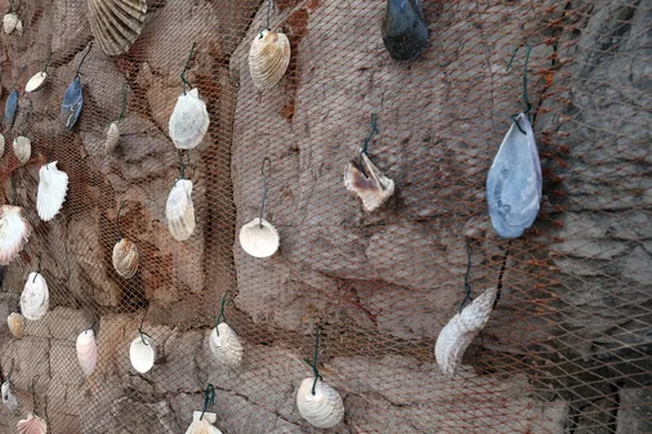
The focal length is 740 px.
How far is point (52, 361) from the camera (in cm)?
66.6
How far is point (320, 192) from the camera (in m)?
0.463
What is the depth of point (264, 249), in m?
0.484
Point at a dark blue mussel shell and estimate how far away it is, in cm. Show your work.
Location: (72, 103)
Edges: (68, 130), (76, 76)
Size in pixels = √((76 − 68)² + (130 − 76)²) = 55 px
Actual size ≈ 4.5 cm
Depth = focal length × actual size / size in pixels = 740 × 4.5 / 55 = 60.5 cm
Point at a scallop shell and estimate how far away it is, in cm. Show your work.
Location: (463, 331)
Edges: (440, 367), (494, 287)
Size in pixels = √((494 − 440)² + (367 − 287)²) = 97 px
Actual size ≈ 5.2 cm
Depth = focal length × actual size / size in pixels = 740 × 5.2 / 97 = 39.7 cm
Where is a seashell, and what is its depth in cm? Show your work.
Location: (514, 182)
Edges: (509, 238), (522, 113)
Size in pixels = √((522 − 509)² + (238 − 113)²) = 126 px
Actual size ≈ 6.3 cm
Depth = focal length × actual size / size in pixels = 740 × 6.3 / 126 = 37.0 cm
